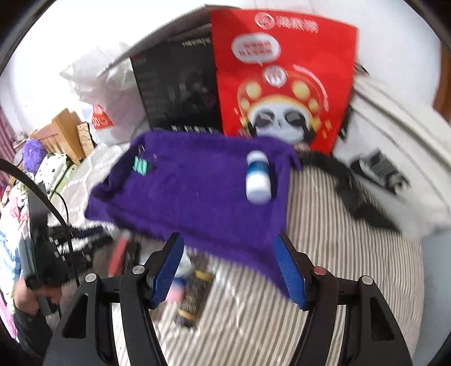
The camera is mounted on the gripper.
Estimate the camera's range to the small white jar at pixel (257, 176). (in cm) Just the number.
24.9
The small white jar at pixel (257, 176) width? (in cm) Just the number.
3.5
